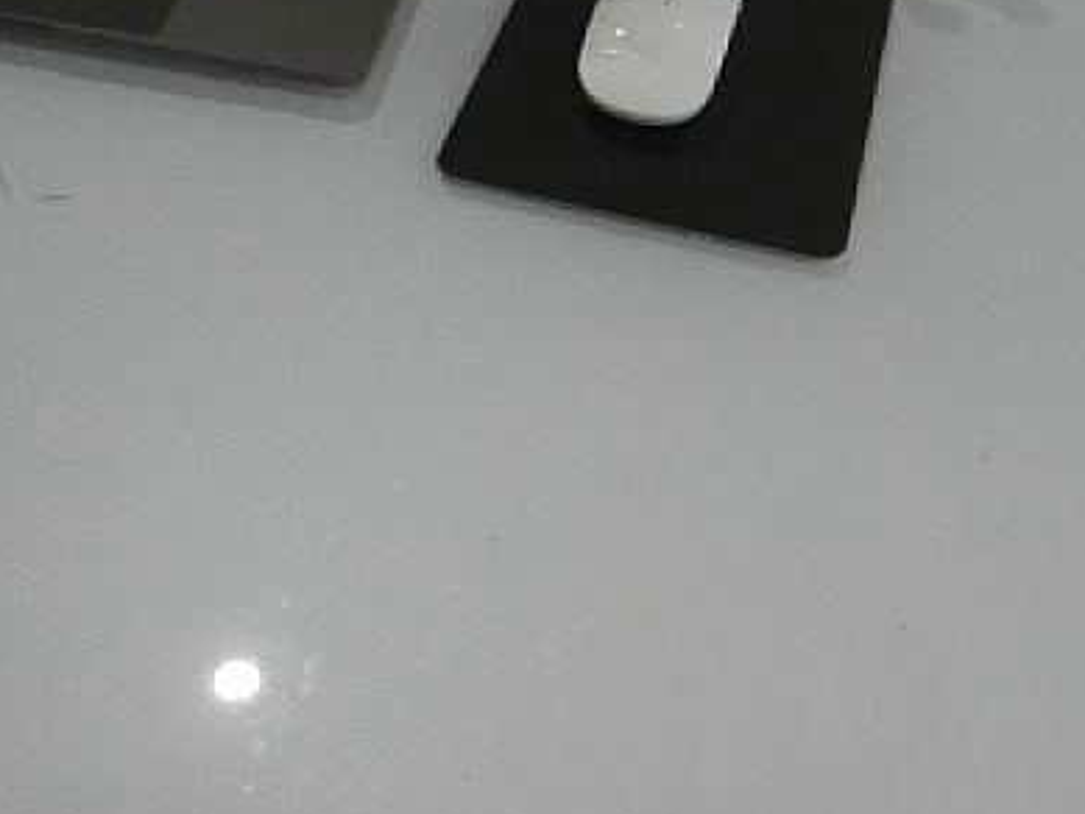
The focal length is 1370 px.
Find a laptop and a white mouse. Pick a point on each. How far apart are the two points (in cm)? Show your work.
Laptop: at (291, 18), depth ≈ 57.5 cm
White mouse: at (662, 23), depth ≈ 57.5 cm
Gap across the image ≈ 15.4 cm
Depth gap = 57.5 - 57.5 = 0.0 cm
Distance = √(gap across the image² + depth gap²) = √(15.4² + 0.0²) = 15.4 cm
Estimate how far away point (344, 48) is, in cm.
56.8
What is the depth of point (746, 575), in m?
0.438
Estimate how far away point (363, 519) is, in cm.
43.6
